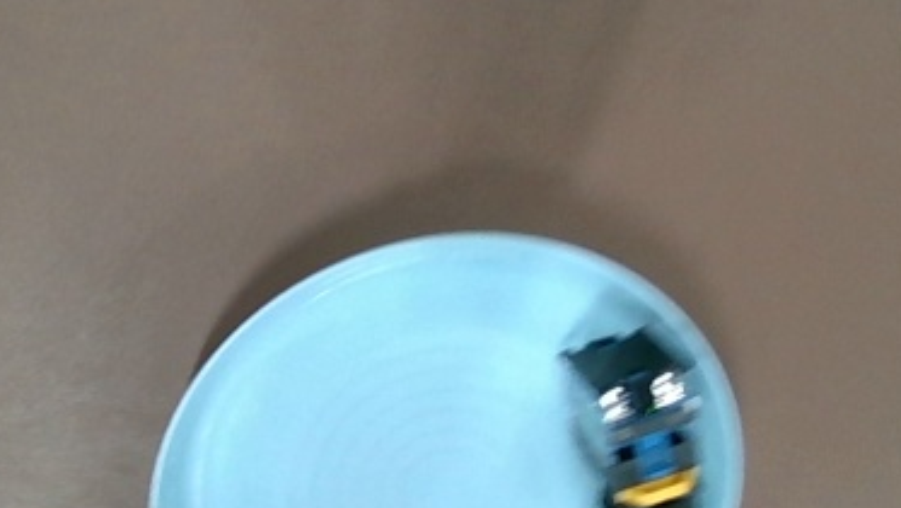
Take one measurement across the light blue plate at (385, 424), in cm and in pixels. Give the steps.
Physical size ≈ 17.9 cm
Edges: (171, 419), (739, 495)
Size in the image = √((739 - 171)² + (495 - 419)²) = 573 px
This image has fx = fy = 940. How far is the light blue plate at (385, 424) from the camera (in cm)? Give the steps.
Depth = focal length · physical size / size in the image = 940 · 17.9 / 573 = 29.4 cm
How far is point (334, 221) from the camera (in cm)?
26.9
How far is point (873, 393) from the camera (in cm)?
31.9
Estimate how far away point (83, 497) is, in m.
0.288
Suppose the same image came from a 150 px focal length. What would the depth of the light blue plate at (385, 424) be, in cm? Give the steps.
Depth = focal length · physical size / size in the image = 150 · 17.9 / 573 = 4.7 cm
